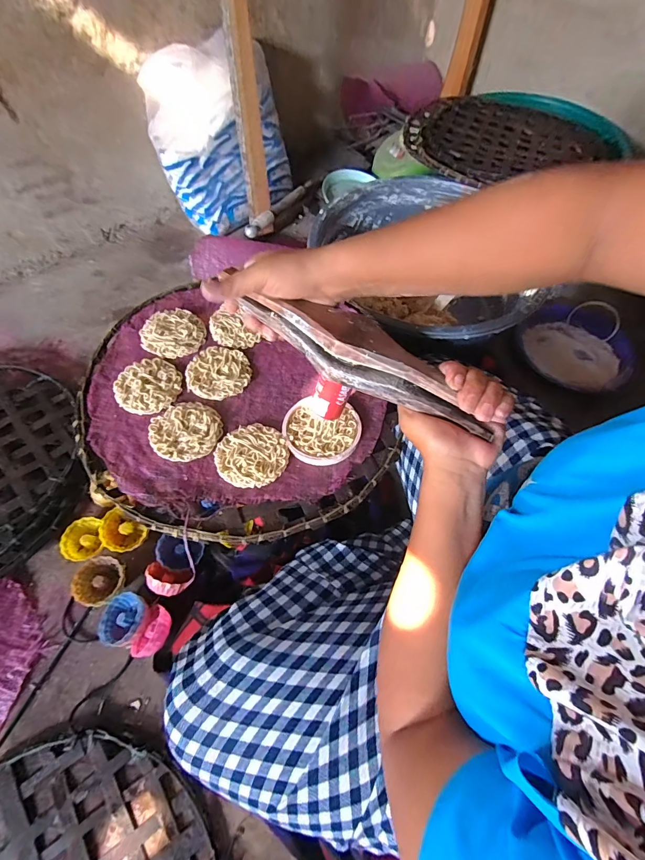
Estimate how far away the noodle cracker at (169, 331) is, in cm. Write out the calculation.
Edges: (139, 334), (206, 334)
True size ≈ 8.8 cm
Size in the image = 206 - 139 = 67 px
Focal length ≈ 380 px
Depth = focal length · true size / size in the image = 380 · 8.8 / 67 = 49.9 cm
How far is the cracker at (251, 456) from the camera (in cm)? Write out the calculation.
Edges: (213, 455), (289, 455)
True size ≈ 8.4 cm
Size in the image = 289 - 213 = 76 px
Depth = focal length · true size / size in the image = 380 · 8.4 / 76 = 42.0 cm
